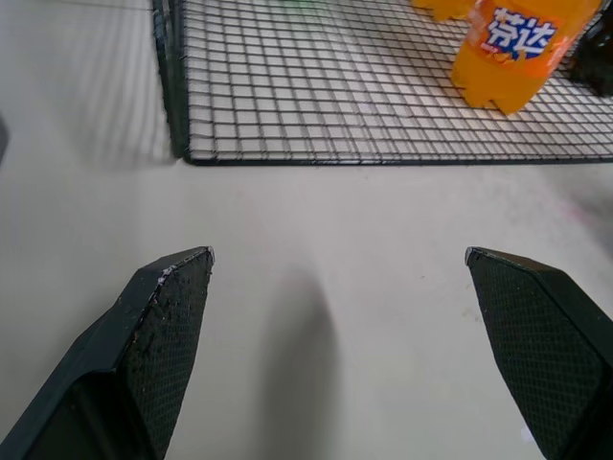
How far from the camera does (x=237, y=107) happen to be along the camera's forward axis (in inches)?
8.11

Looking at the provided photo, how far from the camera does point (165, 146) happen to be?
177mm

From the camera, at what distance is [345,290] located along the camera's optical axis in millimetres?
150

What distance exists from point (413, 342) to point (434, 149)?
124 millimetres

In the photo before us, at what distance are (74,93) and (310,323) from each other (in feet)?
0.55

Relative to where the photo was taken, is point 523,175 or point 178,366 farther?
point 523,175

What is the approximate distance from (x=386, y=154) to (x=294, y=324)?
114 millimetres

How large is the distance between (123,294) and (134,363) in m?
0.01

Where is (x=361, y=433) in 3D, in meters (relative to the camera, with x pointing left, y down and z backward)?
(-0.017, 0.064, -0.119)

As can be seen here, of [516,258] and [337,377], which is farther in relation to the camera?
[337,377]

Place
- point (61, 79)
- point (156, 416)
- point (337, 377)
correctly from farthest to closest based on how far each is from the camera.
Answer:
point (61, 79), point (337, 377), point (156, 416)

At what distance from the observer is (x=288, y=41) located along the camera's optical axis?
10.02 inches

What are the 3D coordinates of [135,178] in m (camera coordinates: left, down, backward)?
(0.074, -0.023, -0.161)

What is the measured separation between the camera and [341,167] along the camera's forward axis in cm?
19.3

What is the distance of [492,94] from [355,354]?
195mm

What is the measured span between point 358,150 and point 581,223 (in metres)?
0.13

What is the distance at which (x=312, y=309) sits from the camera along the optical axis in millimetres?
141

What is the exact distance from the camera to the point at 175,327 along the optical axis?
2.97 inches

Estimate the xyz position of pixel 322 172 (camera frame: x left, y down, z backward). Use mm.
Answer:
(-8, -29, -187)

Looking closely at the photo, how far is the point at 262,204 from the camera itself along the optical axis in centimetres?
16.7

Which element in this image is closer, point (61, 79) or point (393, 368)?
point (393, 368)

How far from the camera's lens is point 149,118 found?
0.616 feet

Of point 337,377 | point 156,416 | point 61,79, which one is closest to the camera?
point 156,416
